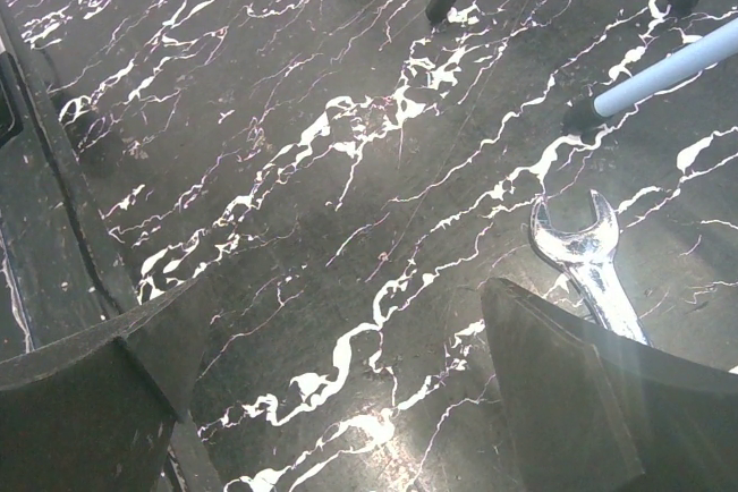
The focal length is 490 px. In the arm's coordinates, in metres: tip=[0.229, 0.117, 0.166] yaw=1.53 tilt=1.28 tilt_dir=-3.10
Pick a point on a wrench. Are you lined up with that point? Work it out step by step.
Wrench: pixel (579, 253)
Going straight down, the gripper lands at: (423, 355)
Gap right in the image ≈ 0.093 m
Gap up in the image ≈ 0.050 m
Image right, in the arm's axes = (cos(yaw), sin(yaw)) = (cos(1.53), sin(1.53)) = (0.041, 0.999)
Image up, in the arm's axes = (-sin(yaw), cos(yaw)) = (-0.999, 0.041)
Move = gap right × image right + gap up × image up = 0.093 × (0.041, 0.999) + 0.050 × (-0.999, 0.041) = (-0.046, 0.095) m
Goal = tip + move = (0.229, 0.117) + (-0.046, 0.095) = (0.183, 0.212) m
Length of the move = √((-0.046)² + 0.095²) = 0.106 m
Lined up (within 0.02 m)? 0.106 ≥ 0.02, so no
